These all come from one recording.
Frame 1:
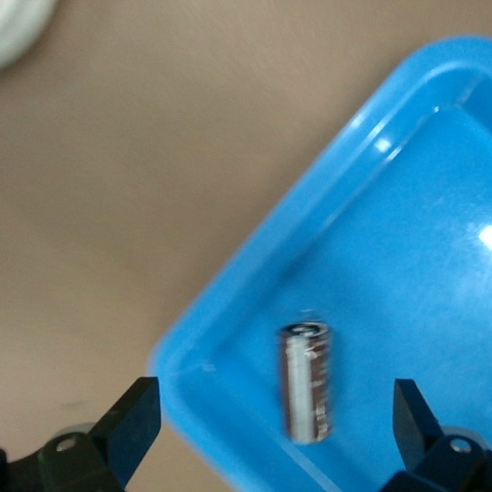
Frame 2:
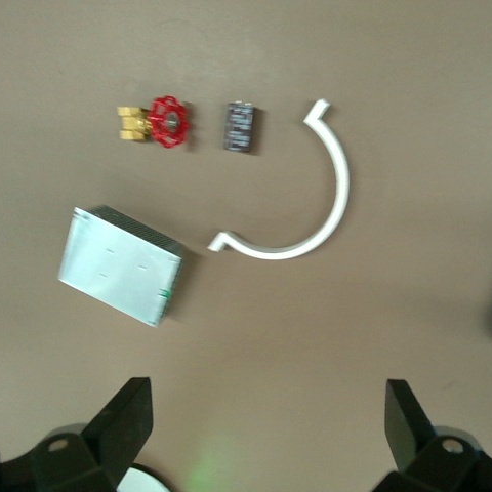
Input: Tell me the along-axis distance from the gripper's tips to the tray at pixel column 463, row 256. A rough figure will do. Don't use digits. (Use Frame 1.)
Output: six centimetres
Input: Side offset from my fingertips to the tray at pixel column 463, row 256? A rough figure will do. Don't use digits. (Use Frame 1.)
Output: right: ten centimetres
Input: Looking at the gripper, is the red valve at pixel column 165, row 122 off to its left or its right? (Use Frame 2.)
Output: left
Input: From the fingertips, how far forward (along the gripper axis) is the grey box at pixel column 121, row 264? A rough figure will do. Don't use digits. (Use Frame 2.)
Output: twenty-nine centimetres
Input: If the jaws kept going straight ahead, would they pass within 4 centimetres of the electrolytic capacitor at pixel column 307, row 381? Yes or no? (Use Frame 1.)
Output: yes
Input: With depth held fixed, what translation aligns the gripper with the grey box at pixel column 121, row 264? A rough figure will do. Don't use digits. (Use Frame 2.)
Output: left: nineteen centimetres / up: two centimetres
